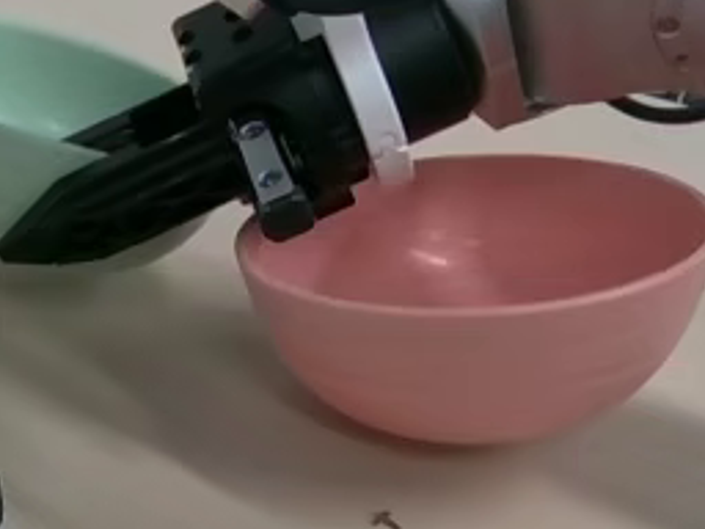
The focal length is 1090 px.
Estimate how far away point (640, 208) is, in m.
0.34
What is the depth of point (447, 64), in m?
0.29
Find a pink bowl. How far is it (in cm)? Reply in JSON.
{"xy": [535, 329], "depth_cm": 26.1}
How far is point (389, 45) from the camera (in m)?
0.28
